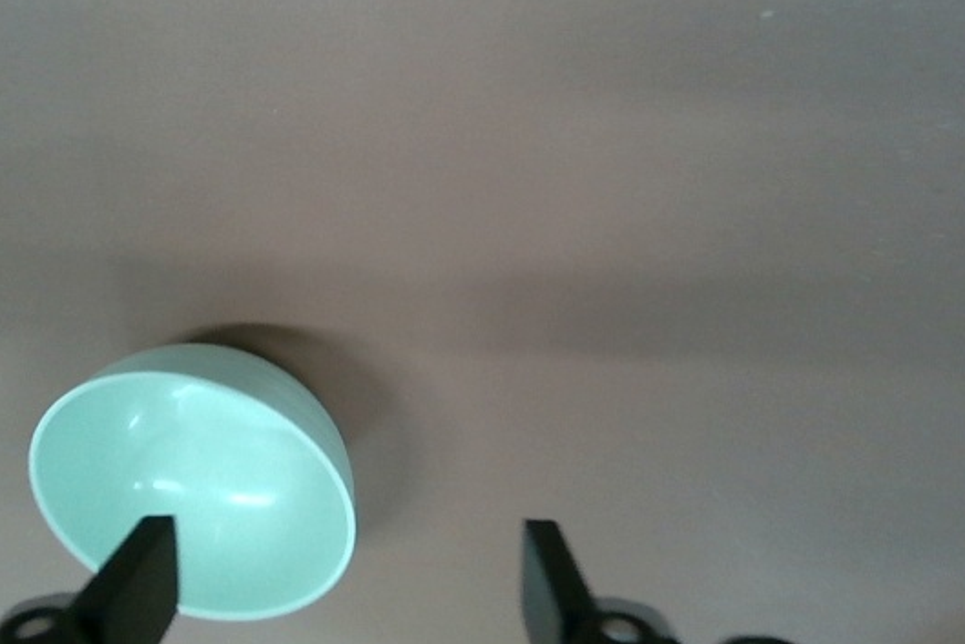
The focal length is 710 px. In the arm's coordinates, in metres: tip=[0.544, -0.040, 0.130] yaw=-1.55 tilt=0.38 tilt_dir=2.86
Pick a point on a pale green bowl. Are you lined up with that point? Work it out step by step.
Pale green bowl: pixel (201, 435)
Going straight down, the gripper lands at: (411, 280)
Gap right in the picture ≈ -0.096 m
Gap up in the picture ≈ -0.079 m
Picture right, in the arm's axes = (cos(yaw), sin(yaw)) = (cos(-1.55), sin(-1.55)) = (0.021, -1.000)
Picture up, in the arm's axes = (-sin(yaw), cos(yaw)) = (1.000, 0.021)
Move = gap right · picture right + gap up · picture up = -0.096 · (0.021, -1.000) + (-0.079) · (1.000, 0.021) = (-0.081, 0.094) m
New position = tip + move = (0.544, -0.040) + (-0.081, 0.094) = (0.463, 0.054) m
Length of the move = √((-0.081)² + 0.094²) = 0.124 m
Lined up (within 0.02 m)? 0.124 ≥ 0.02, so no
